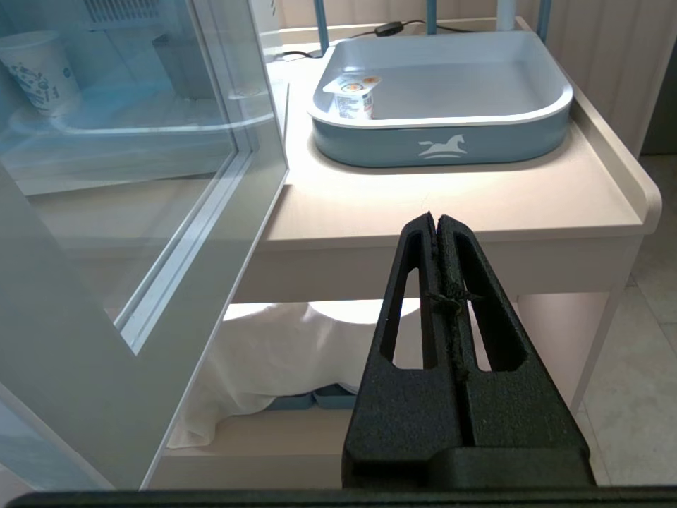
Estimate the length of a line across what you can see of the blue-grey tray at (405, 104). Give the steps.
Physical span ≈ 33.5 cm
Edges: (311, 118), (567, 81)
Apparent span = √((567 − 311)² + (118 − 81)²) = 259 px
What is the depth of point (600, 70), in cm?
103.8
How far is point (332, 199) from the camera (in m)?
0.519
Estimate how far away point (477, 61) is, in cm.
79.4
